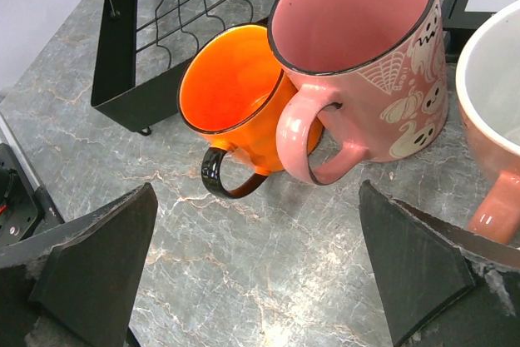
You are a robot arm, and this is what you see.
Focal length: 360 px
1. Suppose I rotate this shot 90° clockwise to make it portrait. Will the orange cup at pixel (236, 89) sit lower or higher in the frame than the coral-patterned cup at pixel (356, 37)?
higher
2. Putting the coral-patterned cup at pixel (356, 37) into the spot the orange cup at pixel (236, 89) currently occupies means moving it which way in the image, left or right?
left
